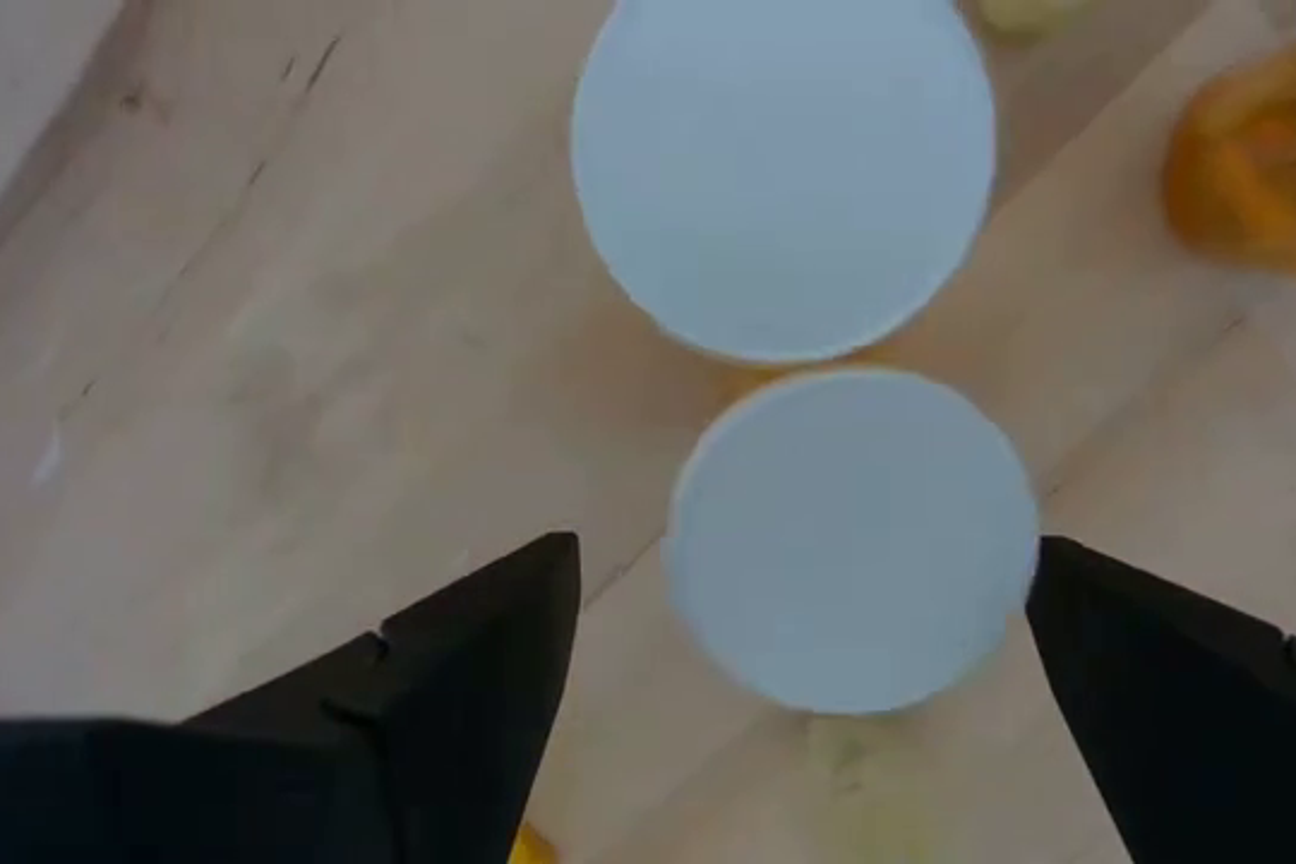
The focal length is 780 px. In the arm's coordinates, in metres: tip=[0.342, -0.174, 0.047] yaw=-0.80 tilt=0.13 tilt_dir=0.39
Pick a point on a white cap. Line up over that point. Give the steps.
White cap: at (850, 543)
Going straight down, the gripper lands at: (814, 575)
Error right in the picture ≈ 0.003 m
Error up in the picture ≈ 0.008 m
Picture right, in the arm's axes = (cos(yaw), sin(yaw)) = (cos(-0.80), sin(-0.80)) = (0.697, -0.717)
Picture up, in the arm's axes = (-sin(yaw), cos(yaw)) = (0.717, 0.697)
Move = error right * picture right + error up * picture up = 0.003 * (0.697, -0.717) + 0.008 * (0.717, 0.697) = (0.008, 0.003) m
Target = tip + move = (0.342, -0.174) + (0.008, 0.003) = (0.350, -0.171) m
Distance to move = sqrt(0.008^2 + 0.003^2) = 0.009 m
Lined up before the move (within 0.02 m)? 0.009 < 0.02, so yes
